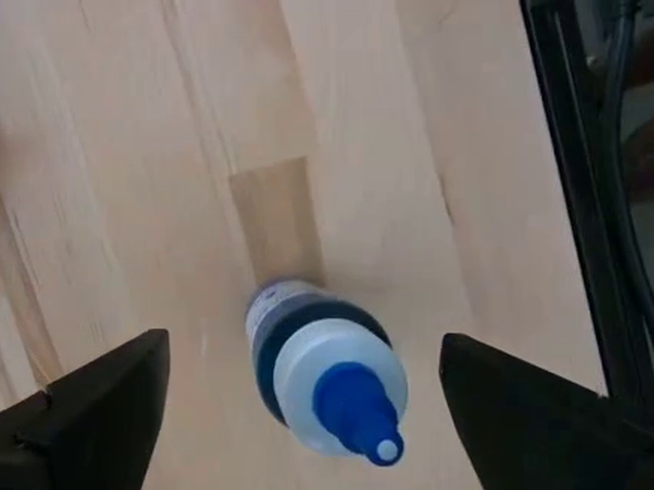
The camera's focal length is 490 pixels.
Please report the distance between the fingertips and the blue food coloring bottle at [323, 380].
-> 13 millimetres
